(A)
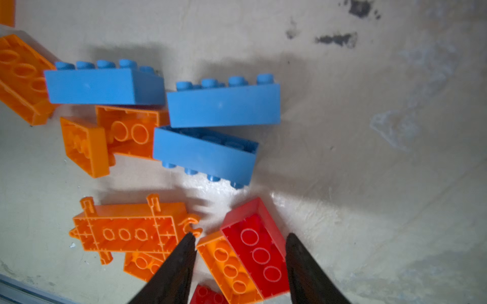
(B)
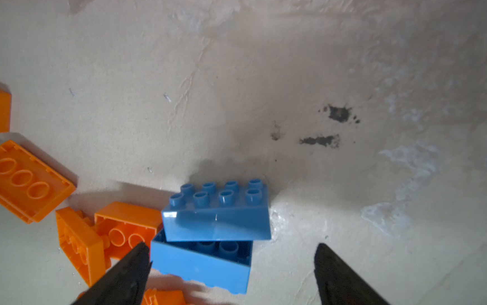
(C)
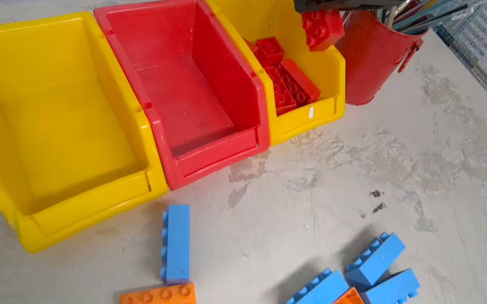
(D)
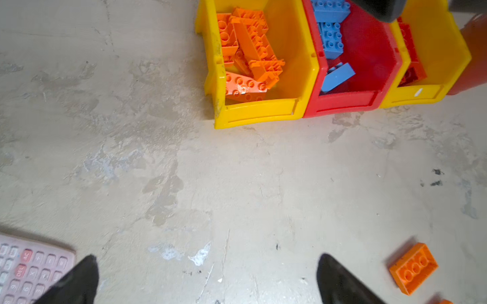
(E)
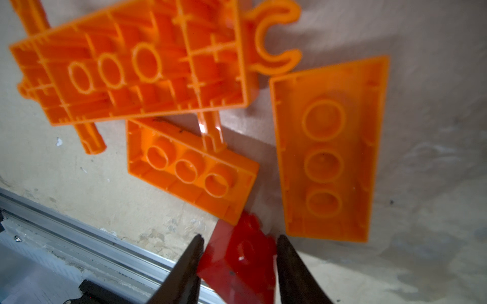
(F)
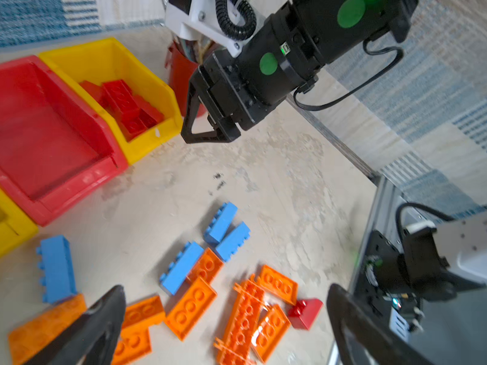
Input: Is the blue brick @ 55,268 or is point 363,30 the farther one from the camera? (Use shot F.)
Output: blue brick @ 55,268
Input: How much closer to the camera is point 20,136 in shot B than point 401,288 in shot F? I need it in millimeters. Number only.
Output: 230
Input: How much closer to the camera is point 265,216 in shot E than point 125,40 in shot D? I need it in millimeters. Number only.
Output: 179
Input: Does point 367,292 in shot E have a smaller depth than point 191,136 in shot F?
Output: yes
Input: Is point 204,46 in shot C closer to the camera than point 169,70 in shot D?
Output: no
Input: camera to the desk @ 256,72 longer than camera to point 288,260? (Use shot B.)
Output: no
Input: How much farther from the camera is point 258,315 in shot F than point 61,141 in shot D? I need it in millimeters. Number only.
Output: 76
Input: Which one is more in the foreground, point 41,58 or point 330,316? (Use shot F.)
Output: point 330,316
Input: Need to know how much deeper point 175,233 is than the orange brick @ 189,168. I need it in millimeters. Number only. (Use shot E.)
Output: 40
